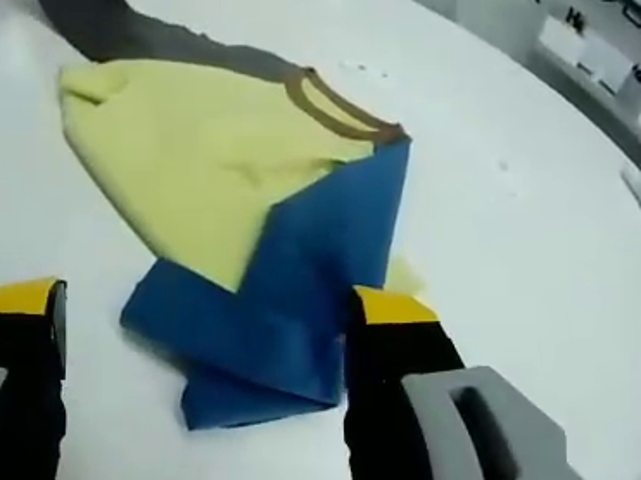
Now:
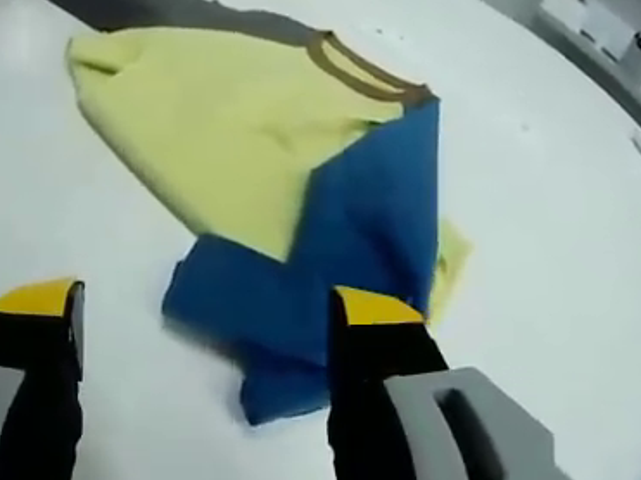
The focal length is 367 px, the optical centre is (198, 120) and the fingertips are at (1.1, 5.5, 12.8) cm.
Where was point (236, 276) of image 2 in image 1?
[189, 299]
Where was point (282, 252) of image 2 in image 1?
[233, 283]
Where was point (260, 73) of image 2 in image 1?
[236, 108]
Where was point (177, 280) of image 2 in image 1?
[135, 298]
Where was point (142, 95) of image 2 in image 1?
[123, 126]
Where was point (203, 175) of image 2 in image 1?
[169, 205]
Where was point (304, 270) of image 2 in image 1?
[252, 299]
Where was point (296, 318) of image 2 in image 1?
[241, 339]
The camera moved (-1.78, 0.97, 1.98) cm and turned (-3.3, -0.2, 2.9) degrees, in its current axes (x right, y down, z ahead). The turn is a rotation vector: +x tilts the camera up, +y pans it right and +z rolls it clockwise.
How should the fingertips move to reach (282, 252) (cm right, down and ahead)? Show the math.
In image 1: (233, 283)
Lens distortion: small
Without the rotation = (233, 283) rotated by (3.3, 0.2, -2.9) degrees = (241, 256)
Parallax in x = 241 - 282 = -41 px
Pixels from centre = 241 - 198 = 43 px
Depth = (focal length * move right - pixels from centre * move ahead) / parallax = (367 * (-1.78) - 43 * 1.98) / (-41) = (-653.26 - 85.14) / (-41) = -738.4 / (-41) = 18.0 cm
Right of the camera ~ 4.4 cm
Down from the camera ~ 7.0 cm
Offset = (right, down, depth) - fingertips = (4.4, 7.0, 18.0) - (1.1, 5.5, 12.8) = (3.3, 1.5, 5.2) cm
Between the fingers? no
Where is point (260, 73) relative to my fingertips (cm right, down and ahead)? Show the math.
In image 1: (236, 108)
Lens distortion: small
Without the rotation = (236, 108) rotated by (3.3, 0.2, -2.9) degrees = (236, 85)
Parallax in x = 236 - 260 = -24 px
Pixels from centre = 236 - 198 = 38 px
Depth = (focal length * move right - pixels from centre * move ahead) / parallax = (367 * (-1.78) - 38 * 1.98) / (-24) = (-653.26 - 75.24) / (-24) = -728.5 / (-24) = 30.4 cm
Right of the camera = (x - centre x) * depth / focal length = (260 - 198) * 30.4 / 367 = 5.1 cm
Down from the camera = (y - centre y) * depth / focal length = (73 - 120) * 30.4 / 367 = -3.9 cm
Offset = (right, down, depth) - fingertips = (5.1, -3.9, 30.4) - (1.1, 5.5, 12.8) = (4.0, -9.4, 17.6) cm
Between the fingers? no
